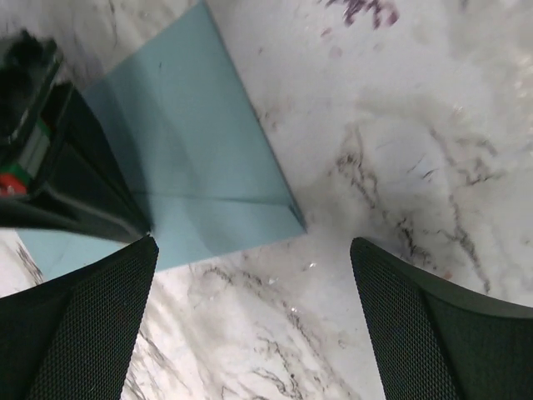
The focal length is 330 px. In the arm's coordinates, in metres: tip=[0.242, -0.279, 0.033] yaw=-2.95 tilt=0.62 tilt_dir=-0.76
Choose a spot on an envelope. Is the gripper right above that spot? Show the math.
Envelope: pixel (172, 110)
Spot straight below the gripper: (269, 228)
Gap right in the image ≈ -0.049 m
Gap up in the image ≈ 0.056 m
Image right, in the arm's axes = (cos(yaw), sin(yaw)) = (cos(-2.95), sin(-2.95)) = (-0.982, -0.190)
Image up, in the arm's axes = (-sin(yaw), cos(yaw)) = (0.190, -0.982)
Move = gap right × image right + gap up × image up = -0.049 × (-0.982, -0.190) + 0.056 × (0.190, -0.982) = (0.059, -0.046) m
New position = tip + move = (0.242, -0.279) + (0.059, -0.046) = (0.301, -0.325) m
Length of the move = √(0.059² + (-0.046)²) = 0.075 m
Lined up (within 0.02 m)? 0.075 ≥ 0.02, so no
